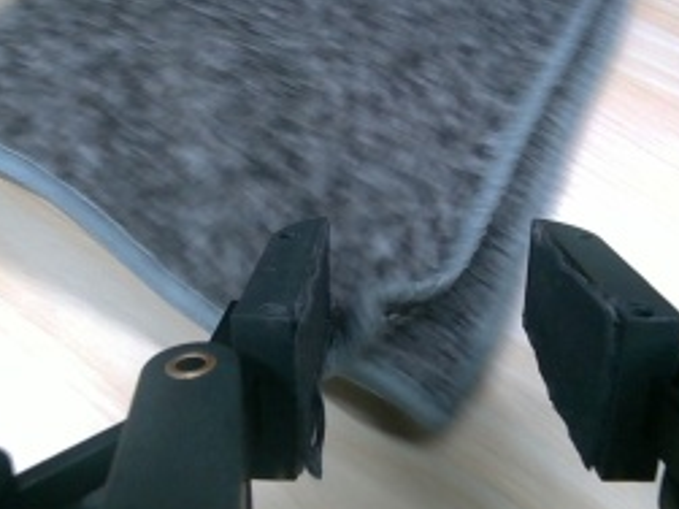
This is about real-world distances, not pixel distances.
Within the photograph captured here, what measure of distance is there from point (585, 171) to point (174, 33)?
109 mm

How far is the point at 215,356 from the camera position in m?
0.070

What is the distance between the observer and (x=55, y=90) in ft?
0.463

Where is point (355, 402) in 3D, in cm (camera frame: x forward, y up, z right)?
(12.1, -3.0, 0.4)

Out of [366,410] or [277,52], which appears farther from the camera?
[277,52]

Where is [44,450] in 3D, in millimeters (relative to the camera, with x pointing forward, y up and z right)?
(120, -38, -57)

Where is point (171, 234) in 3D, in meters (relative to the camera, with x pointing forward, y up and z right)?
(0.126, 0.004, -0.035)

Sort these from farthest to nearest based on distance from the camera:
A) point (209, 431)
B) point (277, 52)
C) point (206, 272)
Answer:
point (277, 52)
point (206, 272)
point (209, 431)

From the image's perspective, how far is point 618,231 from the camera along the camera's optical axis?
0.133m

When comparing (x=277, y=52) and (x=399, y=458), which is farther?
(x=277, y=52)

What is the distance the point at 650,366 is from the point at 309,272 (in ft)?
0.145

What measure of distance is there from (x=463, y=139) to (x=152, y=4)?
9.0 centimetres

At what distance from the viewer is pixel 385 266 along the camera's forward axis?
0.411 ft

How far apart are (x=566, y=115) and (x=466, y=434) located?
84 millimetres

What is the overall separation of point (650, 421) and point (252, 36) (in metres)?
0.127

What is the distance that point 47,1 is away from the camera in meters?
0.156

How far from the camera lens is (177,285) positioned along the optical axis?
11.0 centimetres

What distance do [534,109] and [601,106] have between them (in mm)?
19

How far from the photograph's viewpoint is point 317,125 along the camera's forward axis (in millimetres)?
140

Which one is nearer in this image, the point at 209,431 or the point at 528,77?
the point at 209,431

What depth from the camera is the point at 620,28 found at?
0.158 meters

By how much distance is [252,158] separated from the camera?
136 mm

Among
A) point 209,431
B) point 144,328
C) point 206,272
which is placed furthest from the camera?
point 144,328
